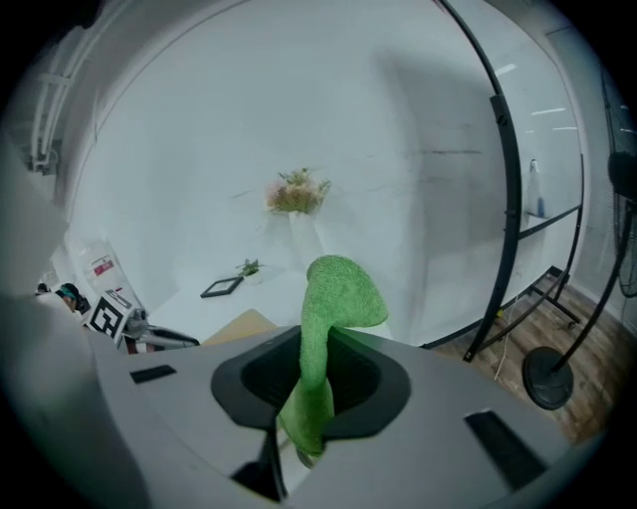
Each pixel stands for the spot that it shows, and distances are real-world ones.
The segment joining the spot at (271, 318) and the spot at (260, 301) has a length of 9.5 cm.
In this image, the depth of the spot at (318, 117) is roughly 38.9 cm.
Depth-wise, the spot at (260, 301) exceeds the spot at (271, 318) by 7.6 cm.
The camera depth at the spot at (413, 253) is 53.8 cm.
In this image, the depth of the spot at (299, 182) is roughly 38.0 cm.
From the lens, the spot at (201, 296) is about 50.0 cm away.
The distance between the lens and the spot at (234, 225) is 51.8 cm.
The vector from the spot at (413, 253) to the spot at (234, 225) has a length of 70.2 cm.
